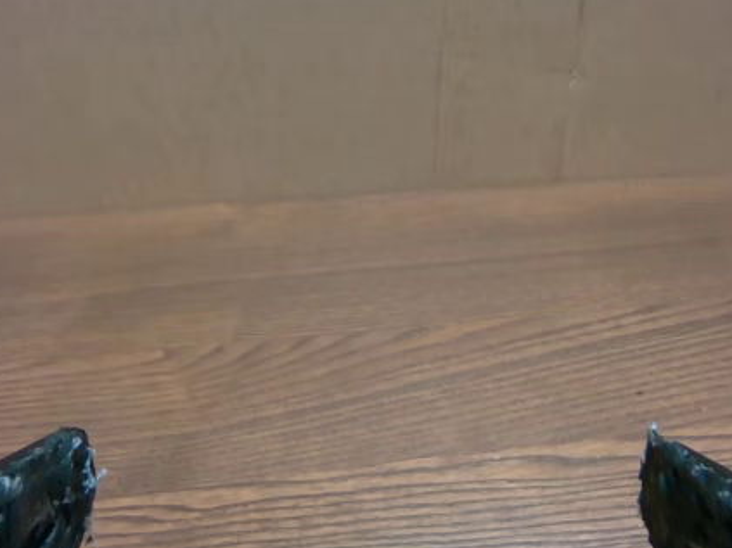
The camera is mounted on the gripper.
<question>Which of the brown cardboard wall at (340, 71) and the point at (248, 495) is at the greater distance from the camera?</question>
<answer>the brown cardboard wall at (340, 71)</answer>
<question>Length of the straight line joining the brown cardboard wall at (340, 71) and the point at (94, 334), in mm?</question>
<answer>339mm</answer>
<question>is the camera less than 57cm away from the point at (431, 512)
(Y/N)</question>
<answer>Y</answer>
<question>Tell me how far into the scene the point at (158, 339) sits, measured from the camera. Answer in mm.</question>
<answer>406mm</answer>
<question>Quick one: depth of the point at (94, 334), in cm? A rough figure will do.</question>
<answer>41cm</answer>
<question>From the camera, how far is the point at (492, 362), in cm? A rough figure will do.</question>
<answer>38cm</answer>
